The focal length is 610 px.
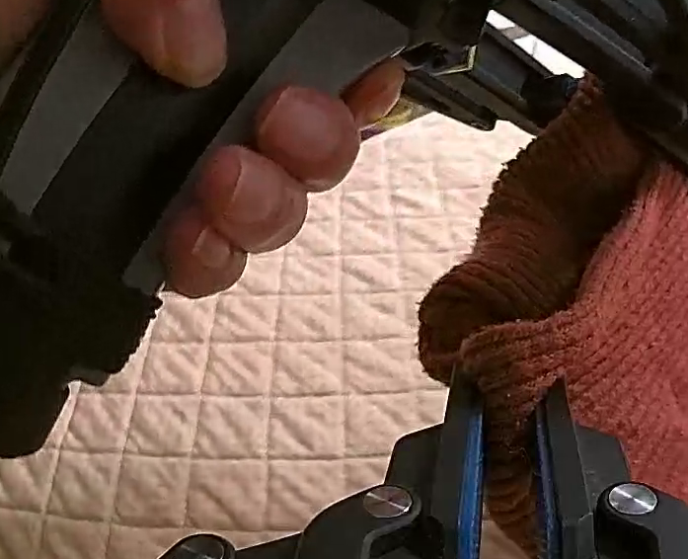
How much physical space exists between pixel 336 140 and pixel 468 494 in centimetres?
6.4

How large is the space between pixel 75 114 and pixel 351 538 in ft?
0.237

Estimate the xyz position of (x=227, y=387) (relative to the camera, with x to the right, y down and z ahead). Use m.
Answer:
(-0.046, 0.041, 0.227)

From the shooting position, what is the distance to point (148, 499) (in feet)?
0.624

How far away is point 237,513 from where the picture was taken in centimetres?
18.6

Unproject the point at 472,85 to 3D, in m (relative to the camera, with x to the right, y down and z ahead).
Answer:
(0.030, -0.047, 0.140)

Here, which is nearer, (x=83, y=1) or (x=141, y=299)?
(x=83, y=1)

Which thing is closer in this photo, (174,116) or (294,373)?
(174,116)

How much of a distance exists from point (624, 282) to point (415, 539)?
71 millimetres

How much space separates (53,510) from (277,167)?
0.157 meters

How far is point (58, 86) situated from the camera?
0.082 m

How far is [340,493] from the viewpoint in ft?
0.621

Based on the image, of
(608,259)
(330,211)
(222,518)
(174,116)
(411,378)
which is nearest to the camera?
(174,116)

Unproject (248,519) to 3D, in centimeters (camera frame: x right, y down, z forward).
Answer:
(-3.4, 7.6, 18.4)

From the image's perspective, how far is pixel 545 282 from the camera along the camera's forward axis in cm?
12.3

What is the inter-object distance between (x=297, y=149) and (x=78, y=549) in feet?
0.508

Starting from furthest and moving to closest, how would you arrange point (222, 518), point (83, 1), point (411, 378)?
point (411, 378) > point (222, 518) > point (83, 1)

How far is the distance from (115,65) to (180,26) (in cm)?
1.2

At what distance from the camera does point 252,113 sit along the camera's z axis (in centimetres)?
10.3

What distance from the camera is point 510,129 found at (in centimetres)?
38.2

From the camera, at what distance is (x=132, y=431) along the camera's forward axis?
21.2 centimetres

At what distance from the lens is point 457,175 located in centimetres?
33.8

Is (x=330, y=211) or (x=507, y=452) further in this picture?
(x=330, y=211)
